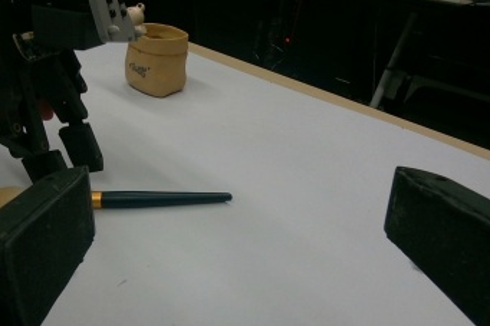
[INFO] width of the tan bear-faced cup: 7.8 centimeters
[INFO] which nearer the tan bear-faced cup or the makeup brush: the makeup brush
